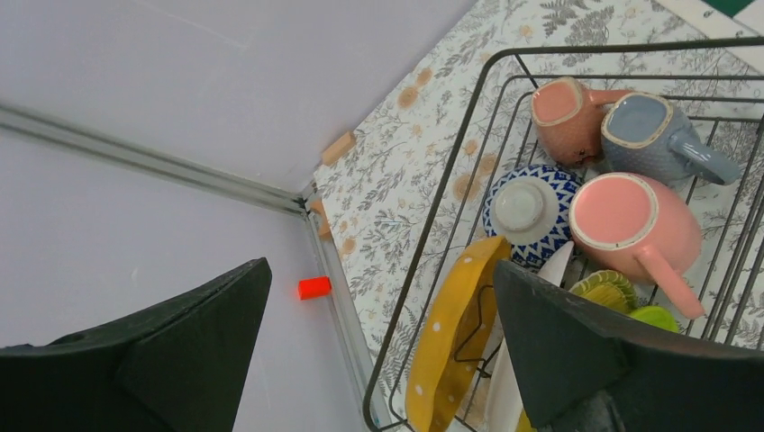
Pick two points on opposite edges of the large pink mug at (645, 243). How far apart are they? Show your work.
Real span ≈ 6.5 cm
Opposite edges: (626, 275), (675, 195)
Span in the image = √((675 - 626)² + (275 - 195)²) = 94 px
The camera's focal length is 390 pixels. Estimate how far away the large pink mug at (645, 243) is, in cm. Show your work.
Distance from the camera = focal length · real span / span in the image = 390 · 6.5 / 94 = 27.0 cm
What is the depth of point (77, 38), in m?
0.439
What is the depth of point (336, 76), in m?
0.597
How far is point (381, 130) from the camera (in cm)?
64.5
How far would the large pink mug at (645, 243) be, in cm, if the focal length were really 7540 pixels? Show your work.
Distance from the camera = focal length · real span / span in the image = 7540 · 6.5 / 94 = 521.4 cm
